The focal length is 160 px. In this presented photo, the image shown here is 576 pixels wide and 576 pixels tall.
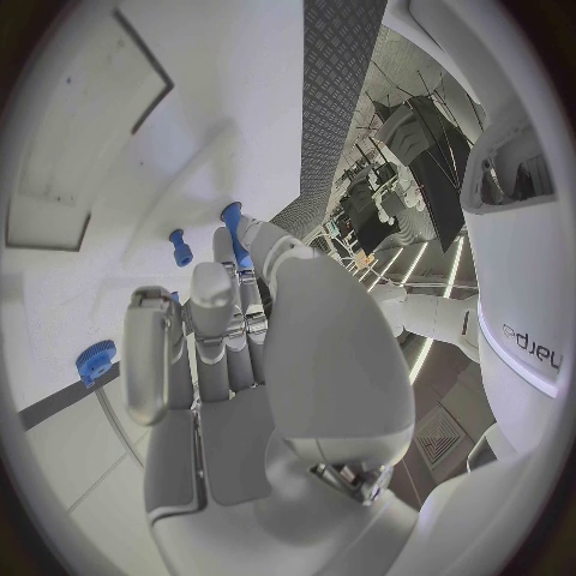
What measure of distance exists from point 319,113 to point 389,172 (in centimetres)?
293.5

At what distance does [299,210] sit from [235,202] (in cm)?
19.9

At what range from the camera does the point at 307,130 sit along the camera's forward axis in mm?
122

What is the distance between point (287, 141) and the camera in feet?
0.39

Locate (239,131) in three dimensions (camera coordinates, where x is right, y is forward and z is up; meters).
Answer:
(-0.027, 0.081, 0.079)

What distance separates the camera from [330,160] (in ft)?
0.67

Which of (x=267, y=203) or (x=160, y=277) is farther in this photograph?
(x=267, y=203)

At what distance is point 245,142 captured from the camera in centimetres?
9.2

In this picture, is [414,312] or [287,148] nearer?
[287,148]

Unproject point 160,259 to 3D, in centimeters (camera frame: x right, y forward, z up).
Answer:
(-10.8, 11.8, 2.0)

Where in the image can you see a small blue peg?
(234, 233)

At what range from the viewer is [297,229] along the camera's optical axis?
43.5cm

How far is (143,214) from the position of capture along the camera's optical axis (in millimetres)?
73

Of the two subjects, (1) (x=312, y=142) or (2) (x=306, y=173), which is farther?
(2) (x=306, y=173)

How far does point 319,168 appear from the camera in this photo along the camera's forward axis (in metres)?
0.21

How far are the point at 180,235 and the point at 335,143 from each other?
0.20 m

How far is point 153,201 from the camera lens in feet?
0.24

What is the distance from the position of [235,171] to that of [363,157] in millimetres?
2871
